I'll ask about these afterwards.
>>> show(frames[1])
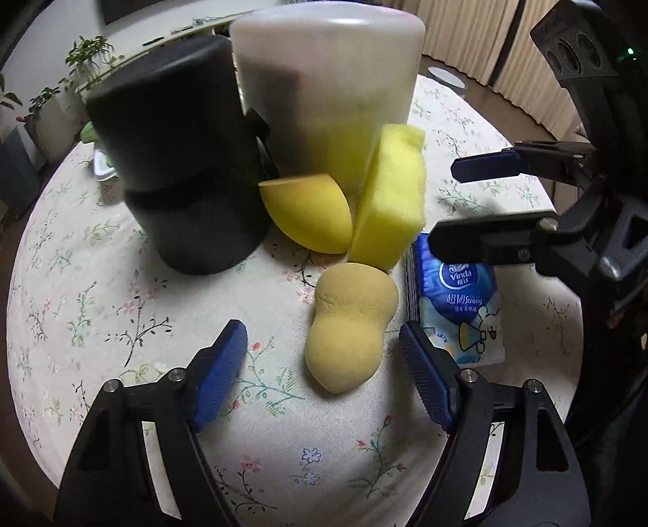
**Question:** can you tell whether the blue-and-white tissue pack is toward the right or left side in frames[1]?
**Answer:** right

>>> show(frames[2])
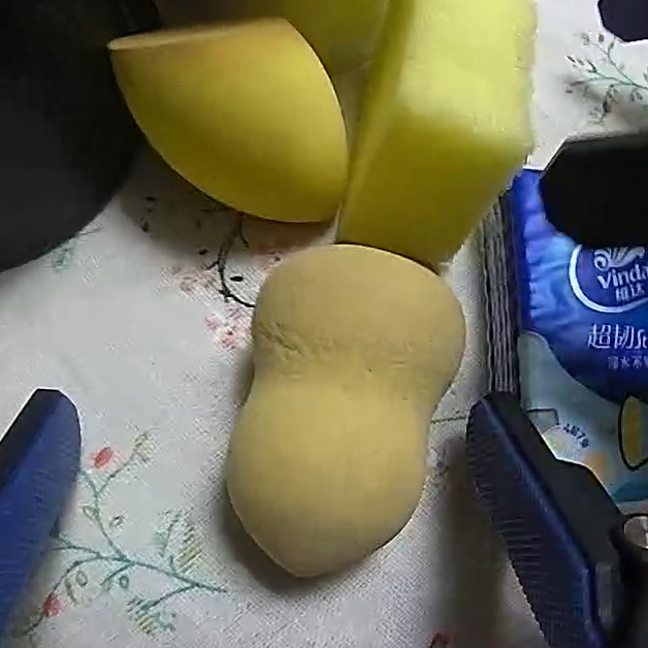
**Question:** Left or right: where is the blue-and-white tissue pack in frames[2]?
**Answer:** right

